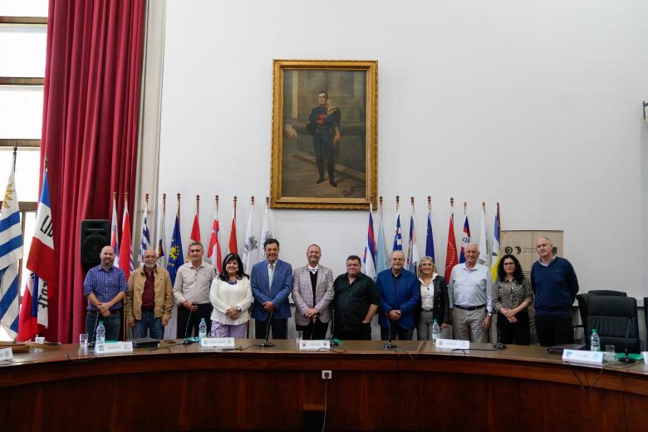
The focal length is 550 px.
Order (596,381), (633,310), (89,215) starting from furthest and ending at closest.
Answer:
1. (89,215)
2. (633,310)
3. (596,381)

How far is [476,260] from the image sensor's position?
552 cm

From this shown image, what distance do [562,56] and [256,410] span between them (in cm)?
548

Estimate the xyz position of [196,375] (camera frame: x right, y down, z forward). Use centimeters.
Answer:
(-86, 107, 371)

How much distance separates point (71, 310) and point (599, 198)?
6299mm

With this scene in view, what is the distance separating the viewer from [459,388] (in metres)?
3.67

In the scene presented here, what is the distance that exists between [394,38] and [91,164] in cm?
393

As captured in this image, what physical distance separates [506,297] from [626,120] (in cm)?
298

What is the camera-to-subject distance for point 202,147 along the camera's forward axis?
21.5ft

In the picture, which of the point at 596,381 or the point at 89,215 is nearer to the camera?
the point at 596,381

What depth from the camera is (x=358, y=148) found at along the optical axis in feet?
21.4

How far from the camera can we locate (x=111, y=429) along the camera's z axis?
11.3ft

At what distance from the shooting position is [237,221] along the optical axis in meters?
6.49

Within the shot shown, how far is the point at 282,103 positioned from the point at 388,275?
2497 millimetres

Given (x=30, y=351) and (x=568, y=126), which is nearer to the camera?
(x=30, y=351)

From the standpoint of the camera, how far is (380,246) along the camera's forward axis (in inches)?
248

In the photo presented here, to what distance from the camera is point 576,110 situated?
21.5 feet

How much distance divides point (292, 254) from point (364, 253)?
84cm

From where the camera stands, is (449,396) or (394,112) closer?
(449,396)

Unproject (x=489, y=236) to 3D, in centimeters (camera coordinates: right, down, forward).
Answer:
(193, 24, 643)

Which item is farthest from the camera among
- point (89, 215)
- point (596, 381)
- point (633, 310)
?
point (89, 215)

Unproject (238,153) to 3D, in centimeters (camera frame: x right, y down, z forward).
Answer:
(-102, -75, 655)

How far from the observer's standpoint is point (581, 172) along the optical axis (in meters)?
6.49
